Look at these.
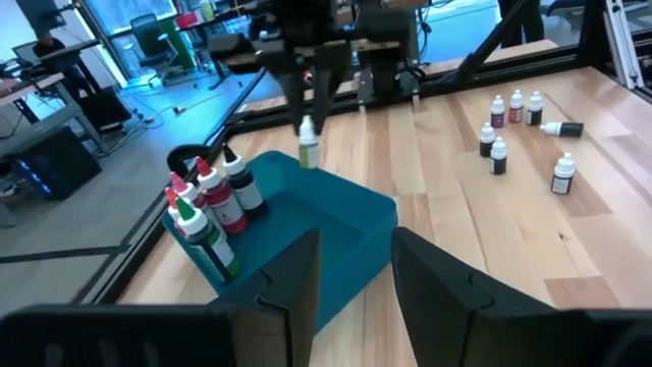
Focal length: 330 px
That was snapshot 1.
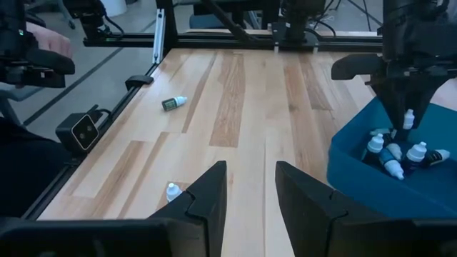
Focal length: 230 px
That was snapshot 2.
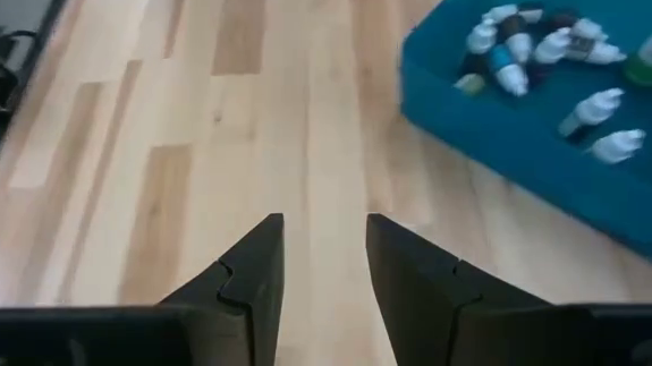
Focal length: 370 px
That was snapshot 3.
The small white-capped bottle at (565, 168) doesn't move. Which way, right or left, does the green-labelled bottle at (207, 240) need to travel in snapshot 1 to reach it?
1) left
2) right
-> 2) right
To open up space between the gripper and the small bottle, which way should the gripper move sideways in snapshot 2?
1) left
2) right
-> 2) right
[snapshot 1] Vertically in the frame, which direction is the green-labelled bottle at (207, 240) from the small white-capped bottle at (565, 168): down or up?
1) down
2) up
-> 1) down
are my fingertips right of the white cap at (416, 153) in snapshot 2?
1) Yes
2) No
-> 2) No
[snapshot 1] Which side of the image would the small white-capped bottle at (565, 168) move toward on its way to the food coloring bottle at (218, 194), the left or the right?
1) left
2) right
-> 1) left
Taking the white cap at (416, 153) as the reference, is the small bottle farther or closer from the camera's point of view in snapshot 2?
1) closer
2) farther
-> 2) farther
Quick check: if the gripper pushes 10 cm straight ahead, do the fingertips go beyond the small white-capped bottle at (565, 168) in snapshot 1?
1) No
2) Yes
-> 1) No
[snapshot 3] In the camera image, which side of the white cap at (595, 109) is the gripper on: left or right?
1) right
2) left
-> 2) left
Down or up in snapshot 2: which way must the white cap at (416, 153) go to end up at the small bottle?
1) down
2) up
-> 2) up
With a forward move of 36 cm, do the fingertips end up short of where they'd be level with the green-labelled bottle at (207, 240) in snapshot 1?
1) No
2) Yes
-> 1) No
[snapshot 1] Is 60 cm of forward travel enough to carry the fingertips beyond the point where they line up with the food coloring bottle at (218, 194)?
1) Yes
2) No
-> 1) Yes
